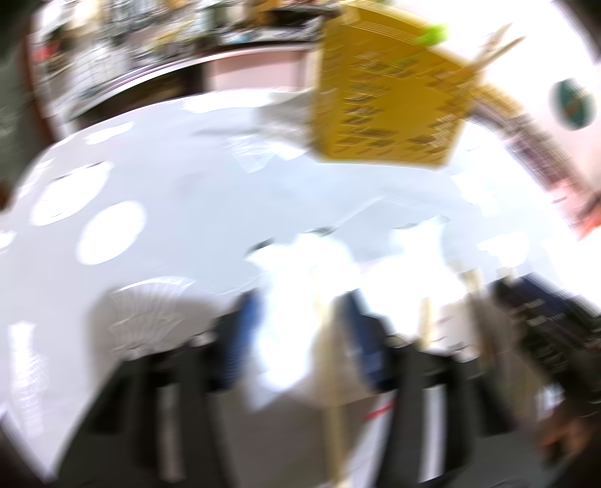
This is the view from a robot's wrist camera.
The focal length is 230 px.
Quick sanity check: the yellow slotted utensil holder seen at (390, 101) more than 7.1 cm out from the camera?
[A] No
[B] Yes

B

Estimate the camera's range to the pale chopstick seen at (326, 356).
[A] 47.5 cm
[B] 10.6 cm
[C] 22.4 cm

B

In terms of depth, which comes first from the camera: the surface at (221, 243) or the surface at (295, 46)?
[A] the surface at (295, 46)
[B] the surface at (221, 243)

B

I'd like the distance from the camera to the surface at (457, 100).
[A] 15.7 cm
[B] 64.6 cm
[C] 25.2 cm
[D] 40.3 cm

A

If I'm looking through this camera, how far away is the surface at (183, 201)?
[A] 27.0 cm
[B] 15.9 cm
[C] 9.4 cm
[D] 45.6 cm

B

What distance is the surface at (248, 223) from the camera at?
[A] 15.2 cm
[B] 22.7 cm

A

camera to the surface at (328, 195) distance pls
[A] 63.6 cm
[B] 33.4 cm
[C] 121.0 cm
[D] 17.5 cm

D

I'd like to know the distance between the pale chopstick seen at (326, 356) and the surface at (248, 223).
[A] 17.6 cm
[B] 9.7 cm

B

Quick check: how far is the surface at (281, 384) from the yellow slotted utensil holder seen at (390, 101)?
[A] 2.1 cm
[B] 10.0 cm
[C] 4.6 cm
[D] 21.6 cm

D

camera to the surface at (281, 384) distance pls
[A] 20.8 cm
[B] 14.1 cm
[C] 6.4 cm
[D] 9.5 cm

D

